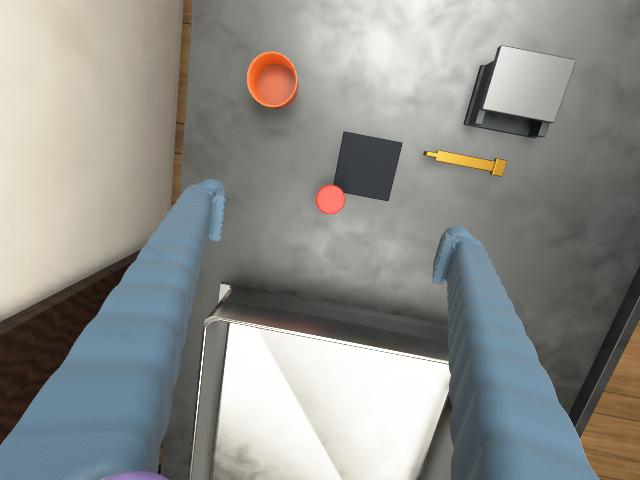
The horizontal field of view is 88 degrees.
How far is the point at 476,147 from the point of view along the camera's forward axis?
1.818ft

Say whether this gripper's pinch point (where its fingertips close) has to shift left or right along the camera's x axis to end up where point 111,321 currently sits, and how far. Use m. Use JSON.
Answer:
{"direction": "left", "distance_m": 0.065}

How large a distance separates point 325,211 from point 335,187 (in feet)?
0.138

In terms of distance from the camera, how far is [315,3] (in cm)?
51.0

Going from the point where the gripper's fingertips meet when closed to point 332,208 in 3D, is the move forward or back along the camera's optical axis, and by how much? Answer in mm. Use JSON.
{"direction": "forward", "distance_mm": 237}

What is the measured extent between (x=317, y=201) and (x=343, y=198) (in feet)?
0.139

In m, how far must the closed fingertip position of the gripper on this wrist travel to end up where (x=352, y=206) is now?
0.296

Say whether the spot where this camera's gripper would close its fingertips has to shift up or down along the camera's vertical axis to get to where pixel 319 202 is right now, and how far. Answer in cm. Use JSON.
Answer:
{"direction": "up", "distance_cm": 5.0}

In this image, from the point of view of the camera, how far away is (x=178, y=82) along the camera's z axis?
1.411 meters

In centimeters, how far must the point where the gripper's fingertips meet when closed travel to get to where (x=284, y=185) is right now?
30.6

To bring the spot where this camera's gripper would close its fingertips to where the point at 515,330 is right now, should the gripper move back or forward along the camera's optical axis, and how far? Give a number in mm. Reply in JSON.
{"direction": "back", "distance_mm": 174}

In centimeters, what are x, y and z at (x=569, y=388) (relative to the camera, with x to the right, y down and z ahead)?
(50.0, 29.7, 66.6)

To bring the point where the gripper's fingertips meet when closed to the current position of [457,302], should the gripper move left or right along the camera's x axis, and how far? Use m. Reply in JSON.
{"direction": "right", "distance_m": 0.062}

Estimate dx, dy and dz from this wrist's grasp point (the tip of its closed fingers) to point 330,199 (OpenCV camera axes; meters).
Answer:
(0.007, -0.055, 0.234)

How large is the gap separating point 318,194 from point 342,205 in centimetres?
4.3

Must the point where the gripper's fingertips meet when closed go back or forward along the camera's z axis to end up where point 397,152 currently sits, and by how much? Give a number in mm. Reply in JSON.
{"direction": "forward", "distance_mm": 250}

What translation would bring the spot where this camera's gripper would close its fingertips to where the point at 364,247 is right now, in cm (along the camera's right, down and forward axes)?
(7.1, 2.5, 30.7)

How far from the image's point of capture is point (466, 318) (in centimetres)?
13.9

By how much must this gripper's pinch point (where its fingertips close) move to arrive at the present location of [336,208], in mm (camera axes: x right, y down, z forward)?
(17, -40, 237)

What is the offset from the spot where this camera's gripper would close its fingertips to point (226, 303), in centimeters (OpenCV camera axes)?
(-16.8, 11.8, 25.8)
